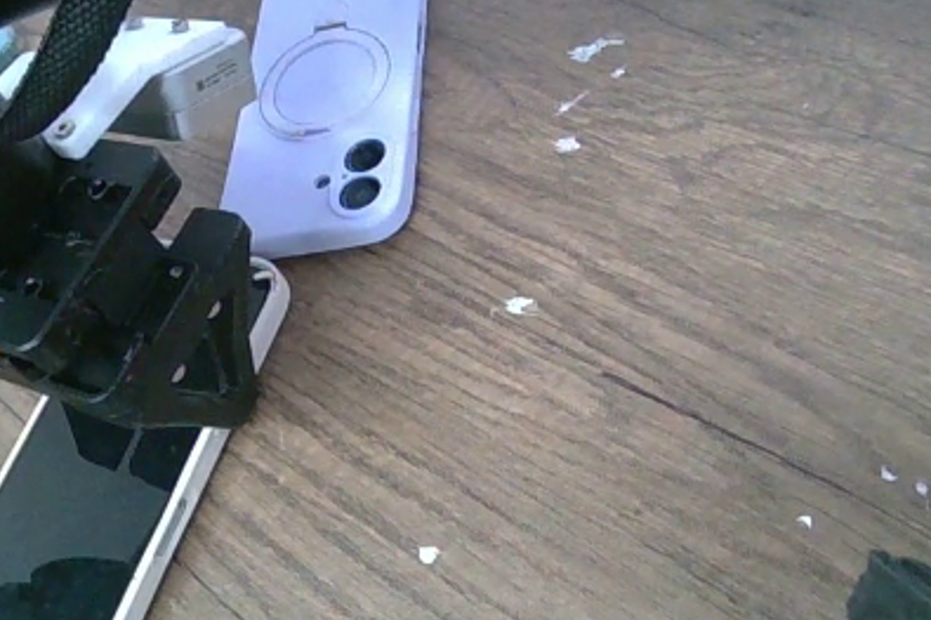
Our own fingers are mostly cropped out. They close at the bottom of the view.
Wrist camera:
sideways alignment to the phone at 74,533 (metres; use signs: + is right) = -0.11
fingertip plane to the phone at 74,533 (metres) = 0.16
